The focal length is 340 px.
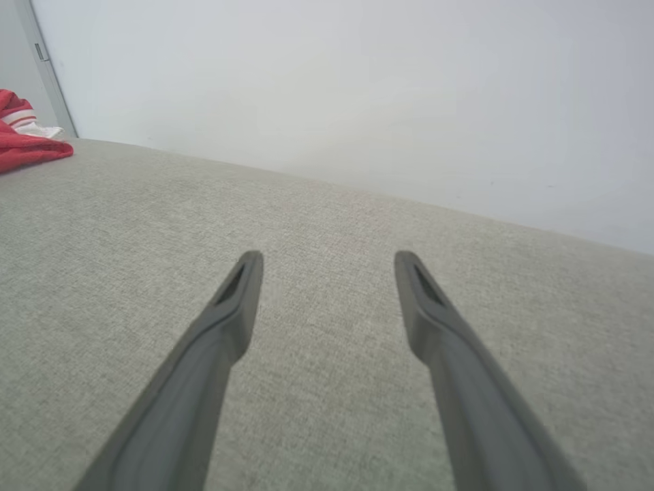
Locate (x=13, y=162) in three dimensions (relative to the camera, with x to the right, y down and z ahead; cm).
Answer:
(-34.9, -9.2, 35.2)

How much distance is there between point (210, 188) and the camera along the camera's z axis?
31.3 cm

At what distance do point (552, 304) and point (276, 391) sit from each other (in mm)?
159

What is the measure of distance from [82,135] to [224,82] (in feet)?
1.692

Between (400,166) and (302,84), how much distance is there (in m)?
0.196

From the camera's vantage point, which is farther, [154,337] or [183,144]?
[183,144]

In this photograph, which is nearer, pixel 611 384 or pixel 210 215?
pixel 611 384

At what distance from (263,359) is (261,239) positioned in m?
0.101

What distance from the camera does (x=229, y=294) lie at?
0.304ft

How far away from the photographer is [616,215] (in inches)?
16.14

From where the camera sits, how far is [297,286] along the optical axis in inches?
7.52

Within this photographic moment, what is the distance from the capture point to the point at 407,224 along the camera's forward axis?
26.6cm

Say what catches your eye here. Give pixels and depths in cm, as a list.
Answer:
- wall (367, 81): 46.3 cm

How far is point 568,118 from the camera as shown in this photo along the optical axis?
38.6 centimetres

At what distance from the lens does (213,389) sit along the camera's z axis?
0.238 ft

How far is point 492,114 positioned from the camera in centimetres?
41.8

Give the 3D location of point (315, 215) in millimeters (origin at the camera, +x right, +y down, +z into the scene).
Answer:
(-10, -25, 270)

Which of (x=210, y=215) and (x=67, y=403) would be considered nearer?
(x=67, y=403)
